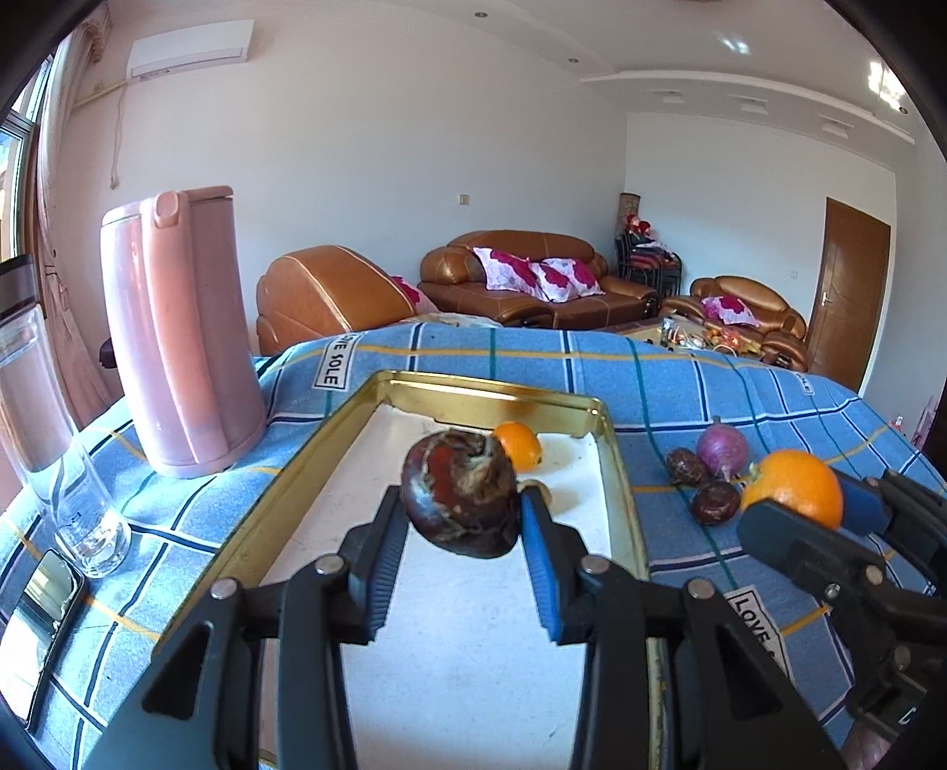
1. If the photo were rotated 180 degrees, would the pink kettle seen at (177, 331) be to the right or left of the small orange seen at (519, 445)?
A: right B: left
A
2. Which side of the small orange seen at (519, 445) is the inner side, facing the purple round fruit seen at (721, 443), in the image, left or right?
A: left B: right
B
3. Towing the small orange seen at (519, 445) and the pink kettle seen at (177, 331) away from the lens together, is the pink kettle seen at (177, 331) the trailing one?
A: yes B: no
A
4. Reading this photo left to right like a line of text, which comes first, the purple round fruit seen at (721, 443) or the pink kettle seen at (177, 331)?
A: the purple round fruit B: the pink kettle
B
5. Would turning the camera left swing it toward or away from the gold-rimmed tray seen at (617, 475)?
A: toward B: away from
B
